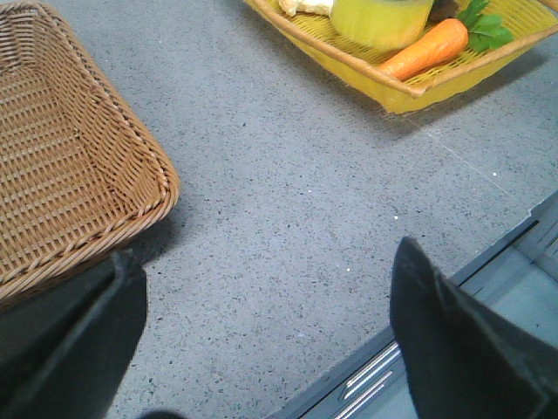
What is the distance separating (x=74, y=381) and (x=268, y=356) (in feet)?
0.77

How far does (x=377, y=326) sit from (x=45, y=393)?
27.5 centimetres

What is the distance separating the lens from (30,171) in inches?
14.77

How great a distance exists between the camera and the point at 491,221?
378mm

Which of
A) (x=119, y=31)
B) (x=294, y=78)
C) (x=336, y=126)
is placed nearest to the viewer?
(x=336, y=126)

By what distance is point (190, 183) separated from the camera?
39.3cm

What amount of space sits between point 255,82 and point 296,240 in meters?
0.22

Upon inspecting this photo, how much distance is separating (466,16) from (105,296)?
0.55 meters

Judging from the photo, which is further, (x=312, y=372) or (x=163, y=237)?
(x=163, y=237)

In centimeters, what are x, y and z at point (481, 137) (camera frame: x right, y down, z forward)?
(21.0, -5.5, 44.8)

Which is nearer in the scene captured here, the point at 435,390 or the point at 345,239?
the point at 435,390

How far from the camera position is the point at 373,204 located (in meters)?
0.39

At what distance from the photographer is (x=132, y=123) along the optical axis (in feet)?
1.12

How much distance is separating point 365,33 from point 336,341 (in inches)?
13.33

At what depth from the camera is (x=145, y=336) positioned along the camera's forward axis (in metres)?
0.30

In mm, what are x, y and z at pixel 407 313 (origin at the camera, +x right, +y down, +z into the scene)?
(31, 30, 103)

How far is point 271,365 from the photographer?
0.29m

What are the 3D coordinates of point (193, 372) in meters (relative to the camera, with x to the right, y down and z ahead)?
(-0.057, 0.121, 0.287)

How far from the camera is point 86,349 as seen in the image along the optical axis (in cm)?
7.9

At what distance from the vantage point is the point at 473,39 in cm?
51.2

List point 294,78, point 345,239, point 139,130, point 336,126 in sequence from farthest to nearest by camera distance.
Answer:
point 294,78, point 336,126, point 345,239, point 139,130

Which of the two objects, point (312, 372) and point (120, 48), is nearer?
point (312, 372)

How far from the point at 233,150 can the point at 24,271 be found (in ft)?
0.71
